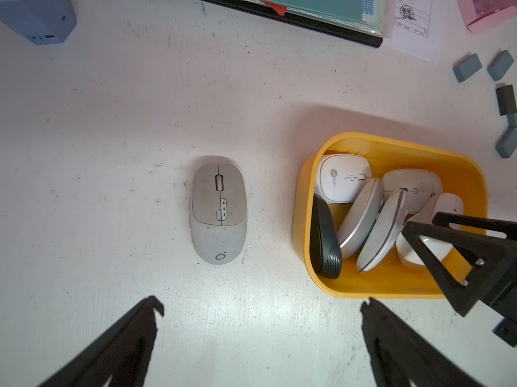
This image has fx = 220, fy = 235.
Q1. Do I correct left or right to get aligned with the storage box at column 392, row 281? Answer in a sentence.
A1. To center on the storage box at column 392, row 281, the arm must translate right.

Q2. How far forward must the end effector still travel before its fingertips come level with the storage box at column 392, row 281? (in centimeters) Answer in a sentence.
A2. Along the tool axis, the storage box at column 392, row 281 sits beyond the tool tip by 12.6 centimeters.

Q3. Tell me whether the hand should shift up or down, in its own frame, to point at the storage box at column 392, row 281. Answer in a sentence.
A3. In the tool frame, pointing straight at the storage box at column 392, row 281 requires the gripper to move down.

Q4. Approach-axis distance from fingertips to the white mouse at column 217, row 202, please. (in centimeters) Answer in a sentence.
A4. The remaining forward travel before the fingers are even with the white mouse at column 217, row 202 is 13.7 centimeters.

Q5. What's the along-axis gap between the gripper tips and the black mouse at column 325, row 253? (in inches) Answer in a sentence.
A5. The remaining forward travel before the fingers are even with the black mouse at column 325, row 253 is 4.6 inches.

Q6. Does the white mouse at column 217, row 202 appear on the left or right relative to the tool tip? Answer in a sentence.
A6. To grasp the white mouse at column 217, row 202, the jaws have to slide left.

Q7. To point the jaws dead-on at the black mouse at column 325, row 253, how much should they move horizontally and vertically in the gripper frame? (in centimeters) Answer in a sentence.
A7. The in-plane displacement from the gripper axis to the black mouse at column 325, row 253 amounts to 7.1 centimeters right and 7.3 centimeters down.

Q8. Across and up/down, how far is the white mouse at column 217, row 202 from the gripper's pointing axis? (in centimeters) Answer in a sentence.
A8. Aligning the claw with the white mouse at column 217, row 202 in the gripper frame takes 4.3 centimeters left and 2.6 centimeters down.

